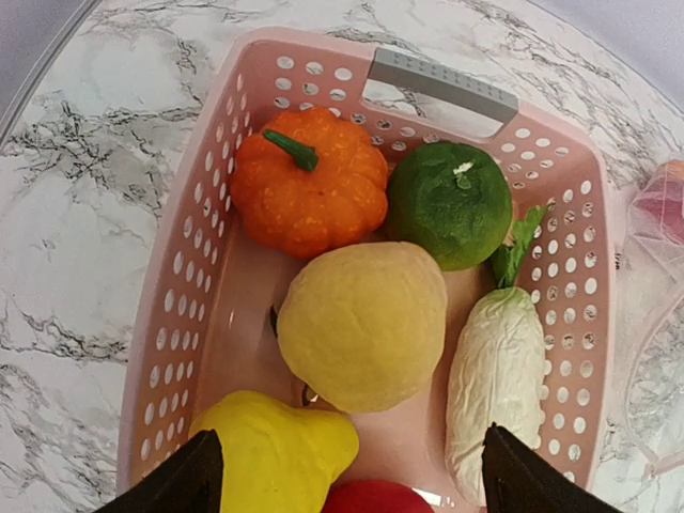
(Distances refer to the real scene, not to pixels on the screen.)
Q: What's the straight distance from the spot at pixel 330,416 over to the spot at pixel 571,381?
A: approx. 13.0cm
Q: Depth estimate for the spot at pixel 619,176, please.
A: approx. 28.9cm
Q: So how far away from us is the spot at pixel 379,252 in this picture?
A: approx. 14.9cm
